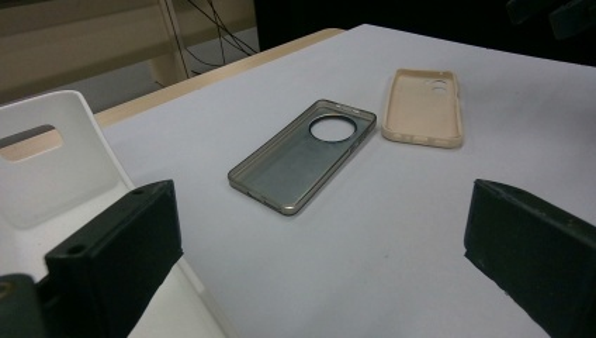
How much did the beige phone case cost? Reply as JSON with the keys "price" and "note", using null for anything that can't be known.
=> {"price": null, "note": "The price can't be told from the photo."}
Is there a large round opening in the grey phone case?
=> Yes, near one end.
Estimate the camera's range to the spot at column 373, row 28. I need it in centimetres. Roughly is fine. Don't use digits.
=> Sixty-one centimetres
Which one's nearer, the grey case located at column 302, row 154 or the spot at column 207, row 120?
=> The grey case located at column 302, row 154
What's the distance between the long white bin located at column 48, row 162 and the beige case located at column 423, row 107 (centimetres)? Roughly is fine. Don't use digits.
=> Thirty-nine centimetres
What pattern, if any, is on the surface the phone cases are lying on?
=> No pattern, it is plain.
